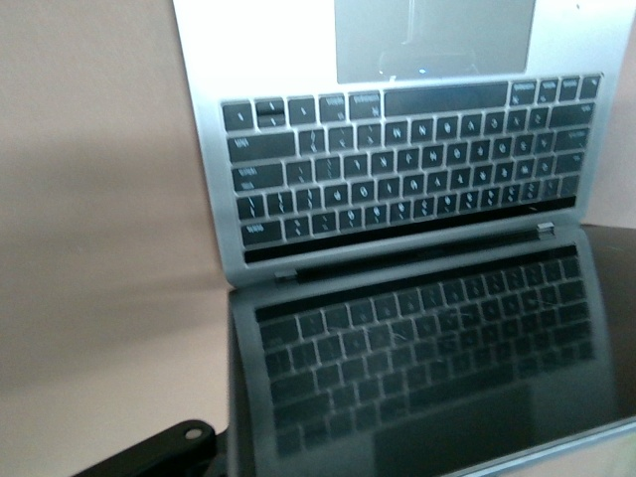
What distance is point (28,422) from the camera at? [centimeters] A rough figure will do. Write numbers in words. twenty-seven centimetres
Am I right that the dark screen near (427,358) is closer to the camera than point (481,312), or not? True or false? true
